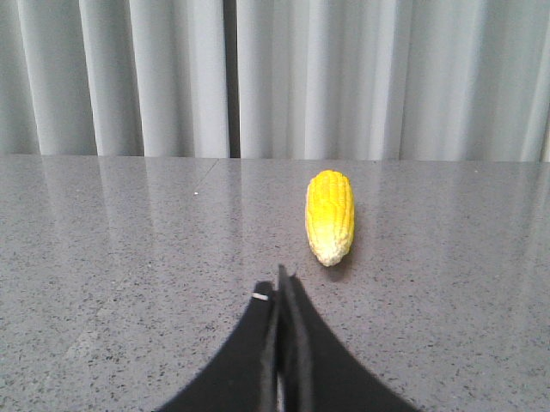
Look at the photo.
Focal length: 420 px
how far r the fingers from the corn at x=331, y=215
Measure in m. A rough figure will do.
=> 0.27
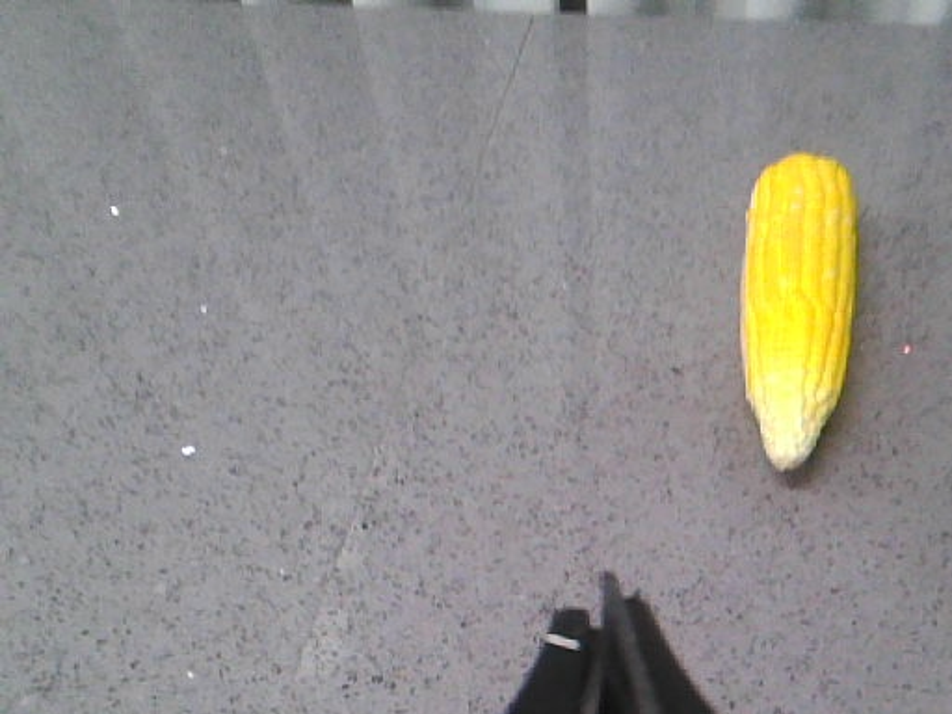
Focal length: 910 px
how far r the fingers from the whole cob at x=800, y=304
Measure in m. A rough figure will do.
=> 0.29
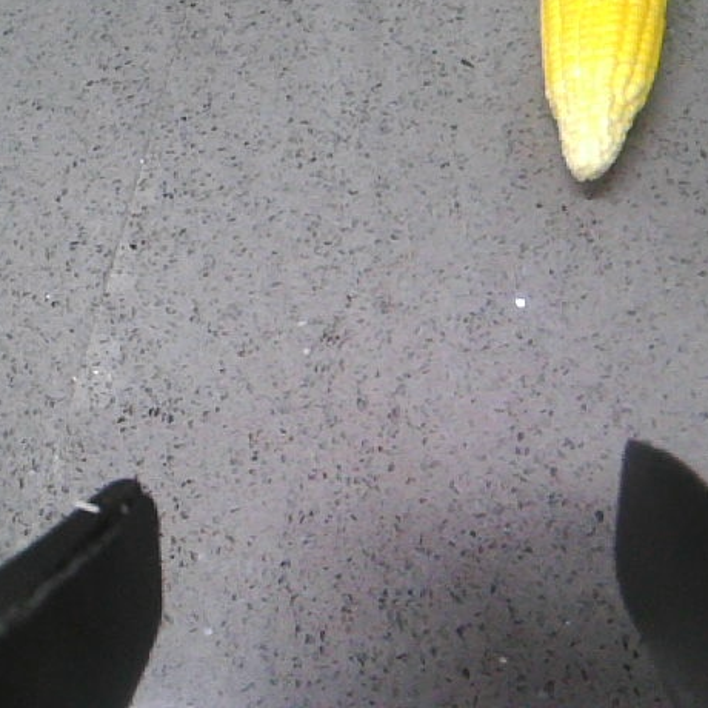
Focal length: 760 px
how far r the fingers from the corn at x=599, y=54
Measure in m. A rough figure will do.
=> 0.21
